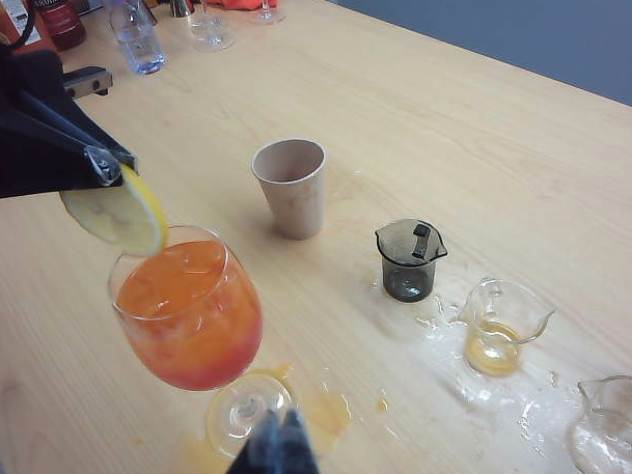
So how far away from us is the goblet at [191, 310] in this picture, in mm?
246 mm
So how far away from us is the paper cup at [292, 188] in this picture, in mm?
463 mm
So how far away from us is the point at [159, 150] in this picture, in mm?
677 mm
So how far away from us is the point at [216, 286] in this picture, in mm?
253 mm
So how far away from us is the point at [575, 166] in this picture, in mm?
558 mm
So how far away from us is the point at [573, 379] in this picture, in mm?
387 mm
